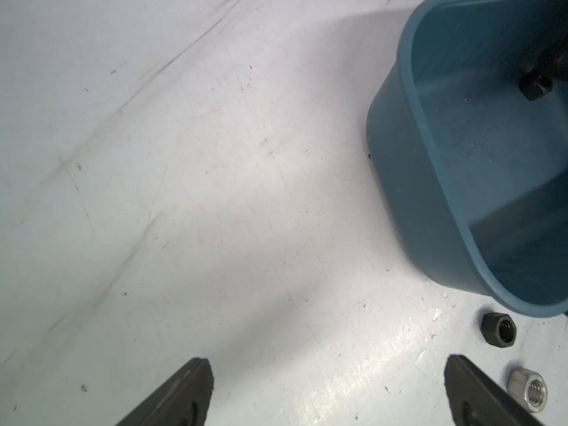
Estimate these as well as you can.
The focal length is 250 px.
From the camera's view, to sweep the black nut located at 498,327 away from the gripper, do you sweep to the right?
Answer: yes
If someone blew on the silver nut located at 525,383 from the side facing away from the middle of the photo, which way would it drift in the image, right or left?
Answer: left
